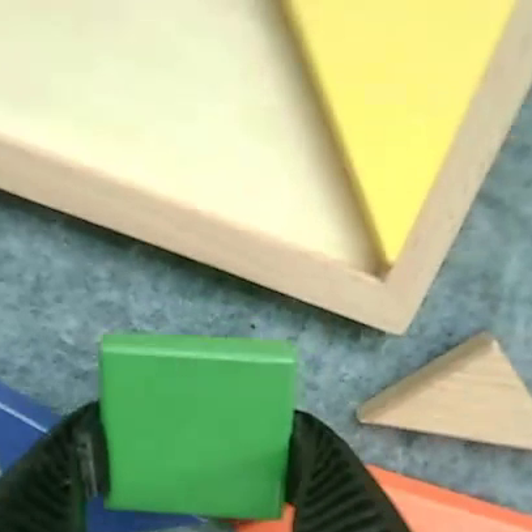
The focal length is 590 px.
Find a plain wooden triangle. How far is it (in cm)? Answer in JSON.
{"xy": [464, 399], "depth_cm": 13.2}
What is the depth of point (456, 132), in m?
0.115
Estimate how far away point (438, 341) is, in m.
0.137
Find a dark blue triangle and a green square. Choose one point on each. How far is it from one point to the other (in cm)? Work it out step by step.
Dark blue triangle: pixel (24, 418), depth ≈ 13.9 cm
Green square: pixel (198, 421), depth ≈ 11.5 cm
Difference in the image plane ≈ 4.2 cm
Depth difference = 13.9 - 11.5 = 2.4 cm
Total distance = √(difference in the image plane² + depth difference²) = √(4.2² + 2.4²) = 4.8 cm
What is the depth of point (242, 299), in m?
0.136
